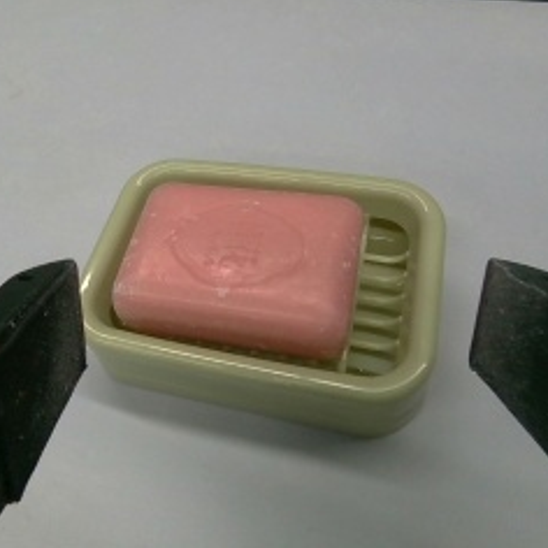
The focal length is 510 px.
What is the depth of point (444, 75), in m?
0.252
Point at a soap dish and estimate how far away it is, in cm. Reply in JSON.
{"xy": [354, 395], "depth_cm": 14.5}
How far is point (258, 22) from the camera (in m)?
0.298
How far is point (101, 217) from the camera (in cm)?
23.8
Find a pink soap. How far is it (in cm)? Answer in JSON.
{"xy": [238, 272], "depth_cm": 15.7}
